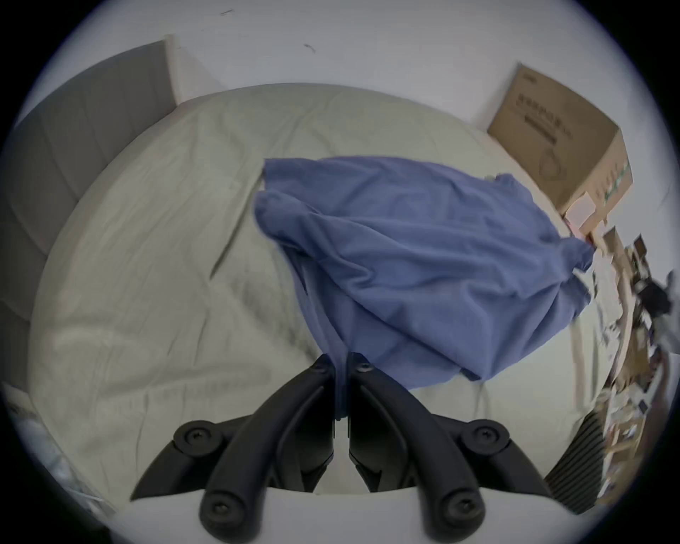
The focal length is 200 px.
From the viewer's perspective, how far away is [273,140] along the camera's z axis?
264mm

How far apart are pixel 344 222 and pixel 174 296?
0.526 ft

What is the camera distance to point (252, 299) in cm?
14.6

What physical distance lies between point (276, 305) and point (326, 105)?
509 mm

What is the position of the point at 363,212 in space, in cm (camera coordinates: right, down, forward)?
(2.3, -6.1, 19.6)

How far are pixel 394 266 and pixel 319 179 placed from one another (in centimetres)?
12.9

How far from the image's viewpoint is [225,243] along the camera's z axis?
0.540 feet

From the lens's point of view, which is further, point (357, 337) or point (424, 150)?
point (424, 150)

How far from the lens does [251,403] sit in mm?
110

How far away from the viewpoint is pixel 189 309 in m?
0.131

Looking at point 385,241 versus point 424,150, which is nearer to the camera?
point 385,241

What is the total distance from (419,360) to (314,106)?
544 millimetres

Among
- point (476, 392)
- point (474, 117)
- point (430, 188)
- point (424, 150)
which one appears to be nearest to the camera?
point (476, 392)

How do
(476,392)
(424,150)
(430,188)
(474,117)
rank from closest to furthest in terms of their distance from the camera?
(476,392) < (430,188) < (424,150) < (474,117)

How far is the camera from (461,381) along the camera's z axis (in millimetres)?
145

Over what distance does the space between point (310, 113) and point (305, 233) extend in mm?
368

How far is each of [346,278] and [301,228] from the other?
0.056 metres

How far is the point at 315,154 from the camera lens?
0.828 ft

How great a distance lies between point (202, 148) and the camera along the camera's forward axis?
9.51 inches

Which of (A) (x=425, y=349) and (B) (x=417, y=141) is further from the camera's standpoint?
(B) (x=417, y=141)

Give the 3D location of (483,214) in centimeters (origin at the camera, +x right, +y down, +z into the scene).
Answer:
(20.3, -8.2, 23.0)

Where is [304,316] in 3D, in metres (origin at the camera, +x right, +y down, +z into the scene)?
(-0.027, 0.033, 0.147)

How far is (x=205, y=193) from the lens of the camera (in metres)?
0.192
